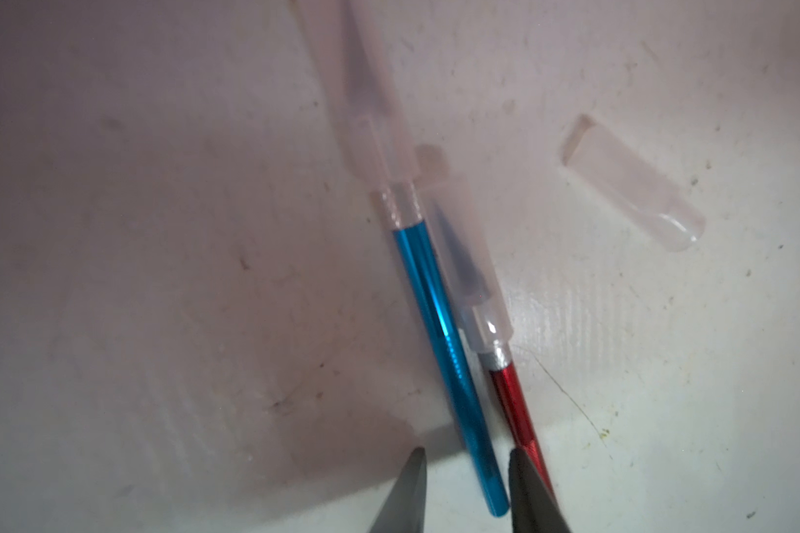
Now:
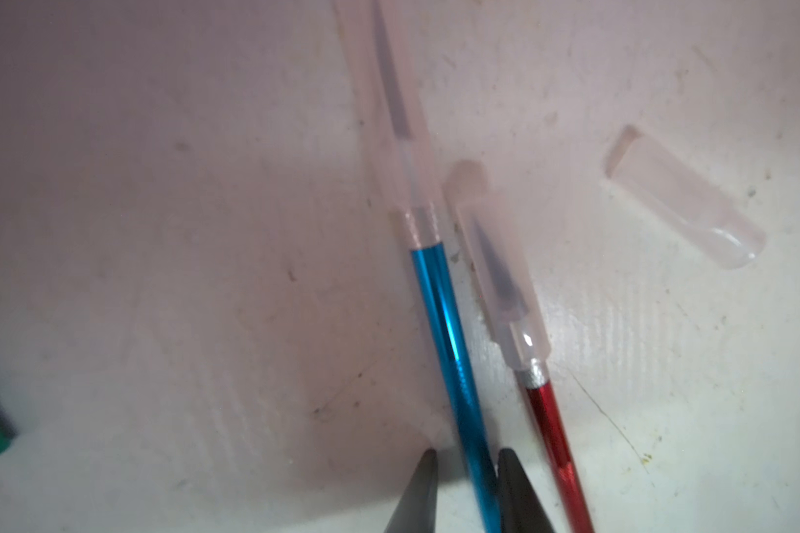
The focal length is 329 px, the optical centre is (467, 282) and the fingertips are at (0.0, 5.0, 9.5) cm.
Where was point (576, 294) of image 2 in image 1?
[537, 278]
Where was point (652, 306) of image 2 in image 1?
[607, 288]
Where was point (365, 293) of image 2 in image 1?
[326, 281]
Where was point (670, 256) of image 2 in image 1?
[622, 241]
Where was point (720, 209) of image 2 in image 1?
[667, 196]
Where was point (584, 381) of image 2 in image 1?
[545, 362]
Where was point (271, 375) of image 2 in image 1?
[226, 369]
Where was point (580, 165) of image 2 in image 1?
[538, 152]
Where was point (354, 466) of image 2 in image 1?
[320, 459]
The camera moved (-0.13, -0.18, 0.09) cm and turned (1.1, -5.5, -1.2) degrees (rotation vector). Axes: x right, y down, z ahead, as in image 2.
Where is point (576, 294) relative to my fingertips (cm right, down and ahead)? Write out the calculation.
Same point in image 1: (537, 278)
Lens distortion: small
Corrected for the turn = (537, 278) rotated by (-1.1, 5.5, 1.2) degrees = (571, 286)
Shift in y = 286 - 294 = -8 px, too small to triangulate
Estimated depth ≈ 8.9 cm
Right of the camera = (x - centre x) · depth / focal length = (576 - 467) · 8.9 / 329 = 2.9 cm
Down from the camera = (y - centre y) · depth / focal length = (294 - 282) · 8.9 / 329 = 0.3 cm
From the fingertips = (right, down, depth) - fingertips = (2.9, 0.3, 8.9) - (0.0, 5.0, 9.5) = (2.9, -4.7, -0.6) cm
Would the fingertips close on that exact spot? no
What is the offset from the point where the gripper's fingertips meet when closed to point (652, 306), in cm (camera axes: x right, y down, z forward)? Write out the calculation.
Same point in image 1: (607, 288)
Lens distortion: small
Corrected for the turn = (607, 288) rotated by (-1.1, 5.5, 1.2) degrees = (646, 298)
Shift in y = 298 - 306 = -8 px, too small to triangulate
Estimated depth ≈ 9.4 cm
Right of the camera = (x - centre x) · depth / focal length = (652 - 467) · 9.4 / 329 = 5.3 cm
Down from the camera = (y - centre y) · depth / focal length = (306 - 282) · 9.4 / 329 = 0.7 cm
From the fingertips = (right, down, depth) - fingertips = (5.3, 0.7, 9.4) - (0.0, 5.0, 9.5) = (5.3, -4.3, -0.1) cm
Would the fingertips close on that exact spot? no
